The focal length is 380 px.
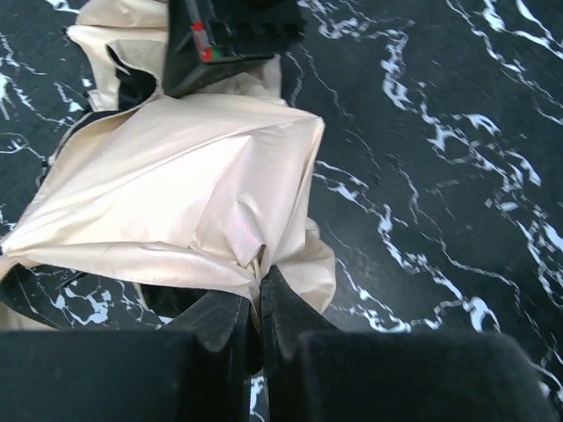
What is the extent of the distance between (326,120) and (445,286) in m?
0.16

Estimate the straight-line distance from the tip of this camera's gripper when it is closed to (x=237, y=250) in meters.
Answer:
0.02

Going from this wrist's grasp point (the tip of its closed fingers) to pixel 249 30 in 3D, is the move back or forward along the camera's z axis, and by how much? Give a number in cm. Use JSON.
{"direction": "forward", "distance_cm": 5.7}

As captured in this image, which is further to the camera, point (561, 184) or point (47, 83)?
point (561, 184)

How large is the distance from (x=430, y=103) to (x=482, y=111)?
0.04m

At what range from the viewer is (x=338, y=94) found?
304 millimetres

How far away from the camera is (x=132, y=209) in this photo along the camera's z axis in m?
0.15

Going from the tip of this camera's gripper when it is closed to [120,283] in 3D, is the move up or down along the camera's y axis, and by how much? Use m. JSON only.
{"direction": "down", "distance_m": 0.035}

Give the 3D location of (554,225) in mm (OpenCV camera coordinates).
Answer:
(220, 12, 314)

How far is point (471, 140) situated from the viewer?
1.026ft

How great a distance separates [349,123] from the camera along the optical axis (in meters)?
0.30

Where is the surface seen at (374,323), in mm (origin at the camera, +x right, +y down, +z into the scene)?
(71, 86, 293)

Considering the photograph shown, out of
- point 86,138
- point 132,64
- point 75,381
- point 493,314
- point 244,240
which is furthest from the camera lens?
point 493,314

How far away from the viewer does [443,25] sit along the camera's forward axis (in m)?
0.32

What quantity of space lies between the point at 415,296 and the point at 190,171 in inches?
8.47

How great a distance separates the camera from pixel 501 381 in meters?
0.03

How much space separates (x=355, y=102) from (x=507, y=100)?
12.6cm

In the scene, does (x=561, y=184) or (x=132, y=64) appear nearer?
(x=132, y=64)

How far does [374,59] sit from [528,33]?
134 millimetres

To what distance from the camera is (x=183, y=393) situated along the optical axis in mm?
36

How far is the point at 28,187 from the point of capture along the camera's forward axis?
27.4 cm

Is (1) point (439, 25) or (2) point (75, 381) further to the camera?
(1) point (439, 25)

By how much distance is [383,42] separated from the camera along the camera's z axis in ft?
1.02

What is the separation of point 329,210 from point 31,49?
0.858 ft

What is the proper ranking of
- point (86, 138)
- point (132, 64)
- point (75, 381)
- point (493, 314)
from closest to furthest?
point (75, 381), point (86, 138), point (132, 64), point (493, 314)

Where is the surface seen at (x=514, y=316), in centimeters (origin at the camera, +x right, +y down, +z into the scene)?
(18.3, 8.3, 30.5)

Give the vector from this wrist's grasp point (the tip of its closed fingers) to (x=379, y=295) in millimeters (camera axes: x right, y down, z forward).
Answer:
(85, 46, 146)
